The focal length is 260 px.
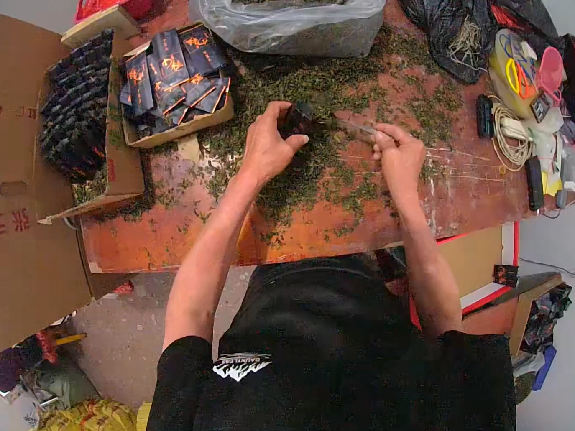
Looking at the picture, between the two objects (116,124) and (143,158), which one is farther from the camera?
(143,158)

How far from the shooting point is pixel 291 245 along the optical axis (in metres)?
0.516

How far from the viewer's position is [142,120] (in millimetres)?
445

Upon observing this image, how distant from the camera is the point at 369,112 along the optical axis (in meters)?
0.480

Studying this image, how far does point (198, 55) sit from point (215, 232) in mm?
317

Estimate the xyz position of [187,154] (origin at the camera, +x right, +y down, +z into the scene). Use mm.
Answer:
(-202, -123, 481)

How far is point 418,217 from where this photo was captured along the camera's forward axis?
0.347 metres

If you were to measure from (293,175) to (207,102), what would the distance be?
21.2cm

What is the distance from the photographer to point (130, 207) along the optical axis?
0.497 metres

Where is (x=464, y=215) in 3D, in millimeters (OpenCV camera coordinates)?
(425, 2, 510)

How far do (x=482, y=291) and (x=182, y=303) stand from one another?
104.3 cm

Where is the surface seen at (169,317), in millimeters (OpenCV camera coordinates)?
(-159, 139, 301)

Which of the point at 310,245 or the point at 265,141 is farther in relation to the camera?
the point at 310,245

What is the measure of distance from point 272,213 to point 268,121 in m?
0.193

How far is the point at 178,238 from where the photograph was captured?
1.683 feet

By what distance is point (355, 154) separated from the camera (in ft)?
1.618

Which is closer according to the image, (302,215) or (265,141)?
(265,141)

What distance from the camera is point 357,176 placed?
1.636 feet

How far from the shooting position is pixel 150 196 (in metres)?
0.495

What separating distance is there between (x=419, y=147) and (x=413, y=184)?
6.0cm

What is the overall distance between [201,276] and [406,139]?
0.358 metres
